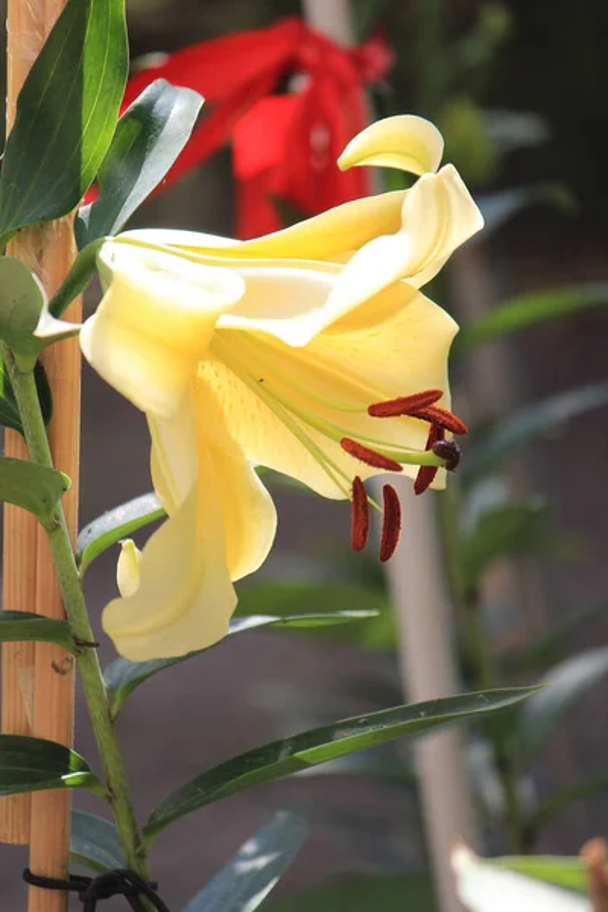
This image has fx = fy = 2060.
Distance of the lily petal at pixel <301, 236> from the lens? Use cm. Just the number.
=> 65.8
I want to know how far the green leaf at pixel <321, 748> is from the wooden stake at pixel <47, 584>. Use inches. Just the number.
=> 4.4
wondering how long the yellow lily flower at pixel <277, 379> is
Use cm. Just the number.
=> 19.1
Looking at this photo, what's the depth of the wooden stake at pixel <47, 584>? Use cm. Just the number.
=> 72.1
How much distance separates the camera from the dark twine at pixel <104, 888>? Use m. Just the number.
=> 0.719
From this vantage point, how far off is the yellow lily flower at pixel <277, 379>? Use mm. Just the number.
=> 684
